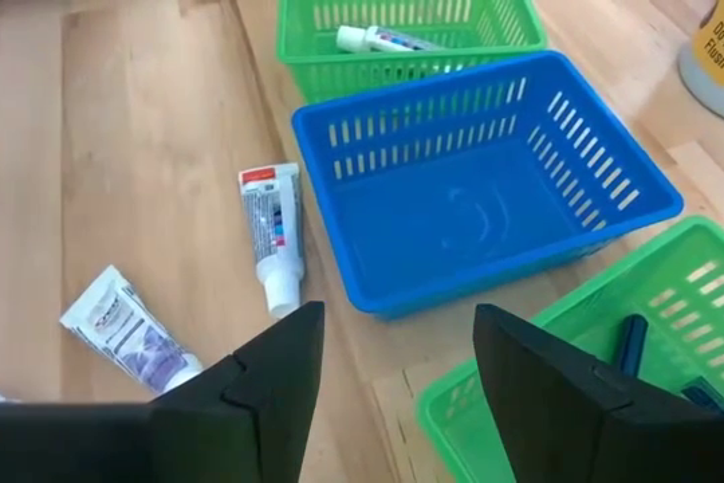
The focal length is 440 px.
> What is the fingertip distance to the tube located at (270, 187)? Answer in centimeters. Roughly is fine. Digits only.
17
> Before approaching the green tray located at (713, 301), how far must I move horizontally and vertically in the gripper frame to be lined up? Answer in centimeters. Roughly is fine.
right 15, then down 4
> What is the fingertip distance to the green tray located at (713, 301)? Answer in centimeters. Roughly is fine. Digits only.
17
